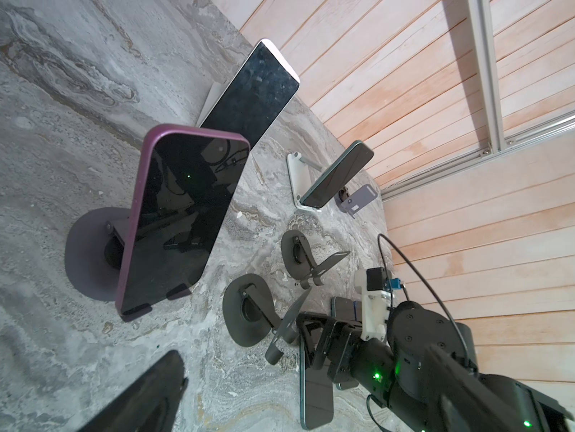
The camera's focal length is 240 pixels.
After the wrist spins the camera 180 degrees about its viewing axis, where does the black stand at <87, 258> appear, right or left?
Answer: right
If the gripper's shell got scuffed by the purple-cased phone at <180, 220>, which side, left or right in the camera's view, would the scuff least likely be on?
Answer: right
